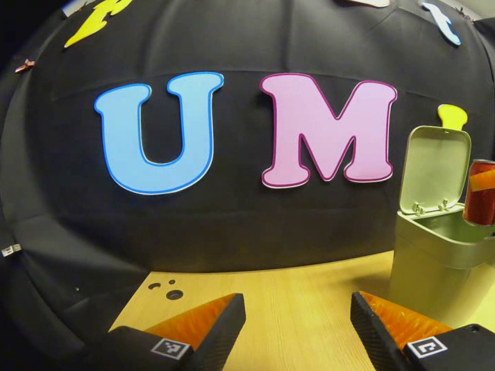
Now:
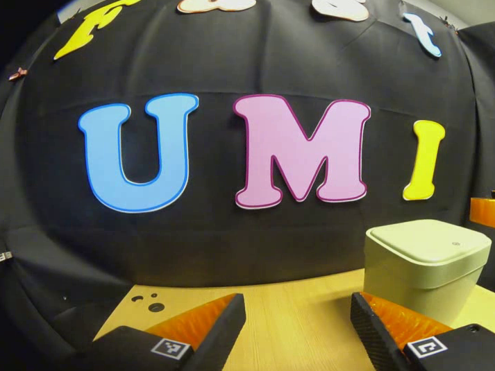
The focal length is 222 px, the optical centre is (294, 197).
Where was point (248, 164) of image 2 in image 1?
[276, 142]
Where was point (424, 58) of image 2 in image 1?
[445, 45]
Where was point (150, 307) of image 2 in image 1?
[168, 295]
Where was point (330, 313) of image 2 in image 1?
hidden
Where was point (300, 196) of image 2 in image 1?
[327, 176]
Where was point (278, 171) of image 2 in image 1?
[306, 150]
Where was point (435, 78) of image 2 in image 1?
[456, 64]
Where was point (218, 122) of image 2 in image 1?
[243, 100]
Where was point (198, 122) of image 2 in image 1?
[222, 100]
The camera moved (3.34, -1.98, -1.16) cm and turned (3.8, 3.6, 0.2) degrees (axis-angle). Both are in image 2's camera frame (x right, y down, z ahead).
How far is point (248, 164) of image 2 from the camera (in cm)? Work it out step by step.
Same point in image 1: (276, 142)
Lens distortion: too large to triangulate
Estimated depth ≈ 50.2 cm
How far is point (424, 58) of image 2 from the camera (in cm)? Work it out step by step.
Same point in image 1: (445, 45)
Lens distortion: too large to triangulate
Estimated depth ≈ 57.0 cm
